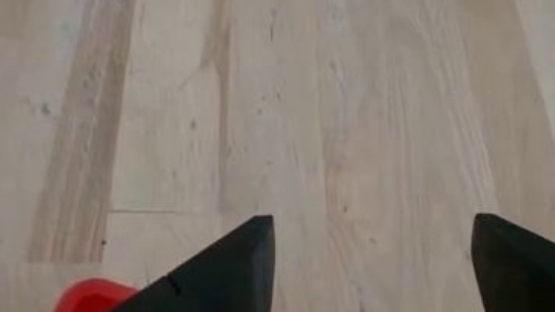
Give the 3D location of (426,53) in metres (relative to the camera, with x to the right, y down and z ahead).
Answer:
(0.086, -0.059, 0.280)

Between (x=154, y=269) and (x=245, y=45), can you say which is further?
(x=245, y=45)

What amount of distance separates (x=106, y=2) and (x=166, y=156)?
0.09 m

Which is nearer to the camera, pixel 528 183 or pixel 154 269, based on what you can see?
pixel 154 269

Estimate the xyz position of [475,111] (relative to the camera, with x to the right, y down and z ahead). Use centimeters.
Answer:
(11.1, -2.5, 26.9)

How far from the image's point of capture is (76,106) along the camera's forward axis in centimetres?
22.6

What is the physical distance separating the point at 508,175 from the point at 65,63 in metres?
0.23

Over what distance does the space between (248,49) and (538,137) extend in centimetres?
16.9

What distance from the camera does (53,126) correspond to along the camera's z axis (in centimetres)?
22.0

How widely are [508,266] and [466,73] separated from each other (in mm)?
217

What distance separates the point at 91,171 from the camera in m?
0.21

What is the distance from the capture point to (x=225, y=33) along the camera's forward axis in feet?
0.85

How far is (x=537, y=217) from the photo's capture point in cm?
24.8

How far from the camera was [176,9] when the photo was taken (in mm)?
258

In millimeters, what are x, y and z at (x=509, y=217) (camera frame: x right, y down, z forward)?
(118, 31, 244)

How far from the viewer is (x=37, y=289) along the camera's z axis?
19.3 cm

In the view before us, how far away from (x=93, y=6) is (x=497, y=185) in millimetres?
222

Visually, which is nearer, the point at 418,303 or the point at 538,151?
the point at 418,303

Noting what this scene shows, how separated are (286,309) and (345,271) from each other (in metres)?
0.03

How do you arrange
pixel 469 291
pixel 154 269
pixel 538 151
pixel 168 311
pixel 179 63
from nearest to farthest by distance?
pixel 168 311
pixel 154 269
pixel 469 291
pixel 179 63
pixel 538 151

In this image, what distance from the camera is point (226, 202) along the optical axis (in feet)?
0.72

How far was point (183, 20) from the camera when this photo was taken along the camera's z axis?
0.26 m

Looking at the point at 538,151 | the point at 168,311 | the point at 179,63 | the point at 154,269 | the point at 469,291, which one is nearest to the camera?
the point at 168,311
